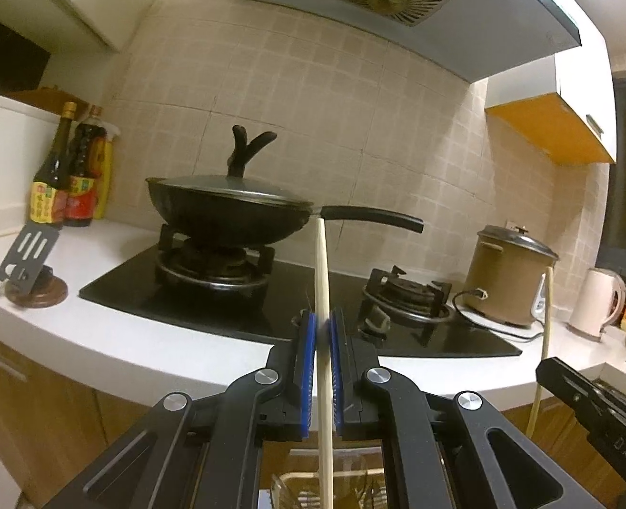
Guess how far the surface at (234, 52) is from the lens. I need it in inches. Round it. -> 27 inches
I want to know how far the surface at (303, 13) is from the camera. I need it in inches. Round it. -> 27 inches
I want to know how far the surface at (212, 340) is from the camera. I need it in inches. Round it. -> 12 inches
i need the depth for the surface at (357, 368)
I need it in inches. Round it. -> 4 inches
